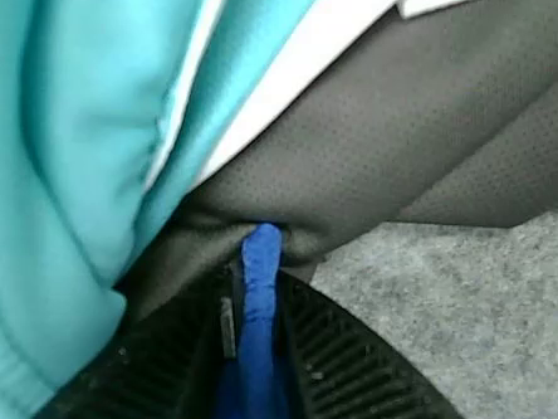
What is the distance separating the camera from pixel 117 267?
0.298 feet

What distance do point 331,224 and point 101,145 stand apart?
4.7 cm

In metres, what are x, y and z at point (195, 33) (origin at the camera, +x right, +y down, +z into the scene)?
(-0.012, -0.024, 0.078)

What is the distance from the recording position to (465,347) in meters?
0.14

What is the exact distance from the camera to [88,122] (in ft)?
0.25

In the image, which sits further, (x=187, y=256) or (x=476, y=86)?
(x=187, y=256)

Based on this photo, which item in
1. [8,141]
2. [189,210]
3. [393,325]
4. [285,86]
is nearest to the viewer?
[8,141]

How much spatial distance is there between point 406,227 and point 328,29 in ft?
0.19

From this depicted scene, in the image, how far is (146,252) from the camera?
0.378 ft

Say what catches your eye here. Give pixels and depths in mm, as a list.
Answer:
- teal shirt (28, 94): 70 mm
- blue shirt (259, 396): 111 mm
- dark grey shirt (494, 82): 92 mm

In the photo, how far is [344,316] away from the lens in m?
0.10

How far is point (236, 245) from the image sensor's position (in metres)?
0.12

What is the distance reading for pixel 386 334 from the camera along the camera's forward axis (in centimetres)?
13.7

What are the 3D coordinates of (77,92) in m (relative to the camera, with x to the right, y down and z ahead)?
(-0.026, -0.015, 0.072)

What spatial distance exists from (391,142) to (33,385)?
66mm

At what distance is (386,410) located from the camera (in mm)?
83

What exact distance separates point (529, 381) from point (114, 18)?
12.7 centimetres

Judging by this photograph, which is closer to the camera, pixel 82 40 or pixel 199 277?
pixel 82 40
